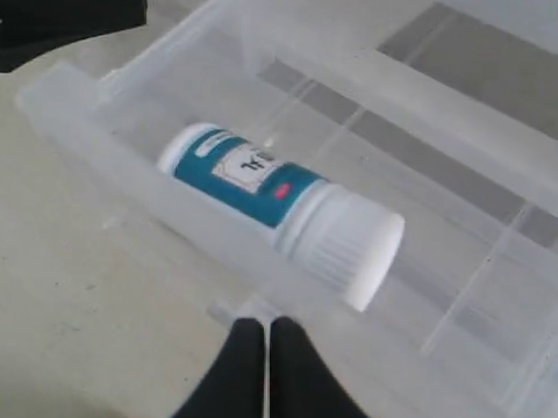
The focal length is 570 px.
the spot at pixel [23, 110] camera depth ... 18.6 inches
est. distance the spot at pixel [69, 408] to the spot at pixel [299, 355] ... 10.4 inches
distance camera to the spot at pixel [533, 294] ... 13.4 inches
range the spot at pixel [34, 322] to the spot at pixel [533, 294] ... 11.8 inches
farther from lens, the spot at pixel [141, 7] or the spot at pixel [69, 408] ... the spot at pixel [69, 408]
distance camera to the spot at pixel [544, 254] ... 14.0 inches
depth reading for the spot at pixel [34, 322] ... 13.9 inches
